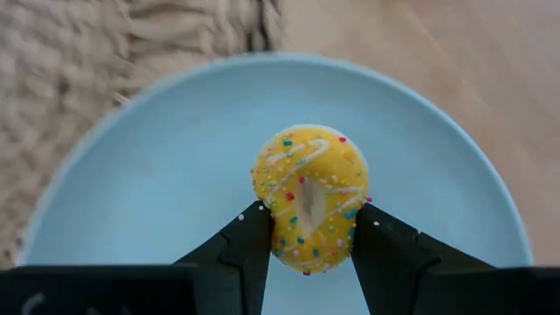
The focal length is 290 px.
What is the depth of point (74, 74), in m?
0.121
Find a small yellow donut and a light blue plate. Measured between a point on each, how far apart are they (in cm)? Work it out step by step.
Small yellow donut: at (310, 170), depth ≈ 8.6 cm
Light blue plate: at (150, 187), depth ≈ 11.2 cm
Difference in the image plane ≈ 6.1 cm
Depth difference = 11.2 − 8.6 = 2.6 cm
Total distance = √(difference in the image plane² + depth difference²) = √(6.1² + 2.6²) = 6.6 cm
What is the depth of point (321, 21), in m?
0.121
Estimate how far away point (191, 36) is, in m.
0.120
